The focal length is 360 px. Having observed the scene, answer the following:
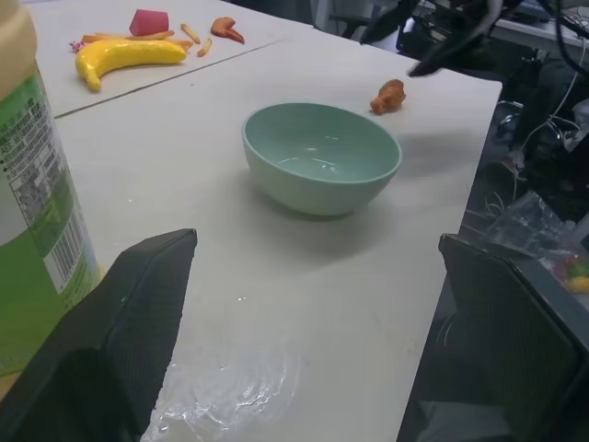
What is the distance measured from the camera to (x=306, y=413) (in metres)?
0.187

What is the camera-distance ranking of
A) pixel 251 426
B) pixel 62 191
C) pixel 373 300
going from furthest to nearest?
pixel 373 300 > pixel 251 426 > pixel 62 191

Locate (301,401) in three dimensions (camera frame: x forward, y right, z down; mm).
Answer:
(191, 5, 96)

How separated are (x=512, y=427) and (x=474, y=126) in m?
0.497

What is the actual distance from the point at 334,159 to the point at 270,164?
107 millimetres

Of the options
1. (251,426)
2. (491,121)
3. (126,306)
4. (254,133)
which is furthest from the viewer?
(491,121)

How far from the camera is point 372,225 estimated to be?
302 millimetres

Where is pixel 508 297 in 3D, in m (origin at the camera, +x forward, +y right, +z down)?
(0.070, 0.043, 0.015)

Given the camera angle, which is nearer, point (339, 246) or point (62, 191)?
point (62, 191)

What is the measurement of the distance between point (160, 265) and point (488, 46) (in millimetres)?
383

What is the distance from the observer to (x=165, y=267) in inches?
3.08

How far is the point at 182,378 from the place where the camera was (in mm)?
193

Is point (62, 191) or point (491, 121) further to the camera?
point (491, 121)

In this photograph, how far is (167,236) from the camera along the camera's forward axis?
92 millimetres

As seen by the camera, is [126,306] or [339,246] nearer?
[126,306]

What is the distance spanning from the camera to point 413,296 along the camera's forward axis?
25.2cm

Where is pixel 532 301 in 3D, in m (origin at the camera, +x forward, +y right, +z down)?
(0.064, 0.043, 0.014)

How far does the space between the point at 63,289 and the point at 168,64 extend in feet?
1.522

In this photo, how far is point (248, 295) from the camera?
0.776 ft

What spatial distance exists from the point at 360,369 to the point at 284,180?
0.134 m

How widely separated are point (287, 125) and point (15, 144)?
25.5cm

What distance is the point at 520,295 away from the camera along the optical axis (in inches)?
2.65

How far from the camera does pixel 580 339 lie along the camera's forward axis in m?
0.056
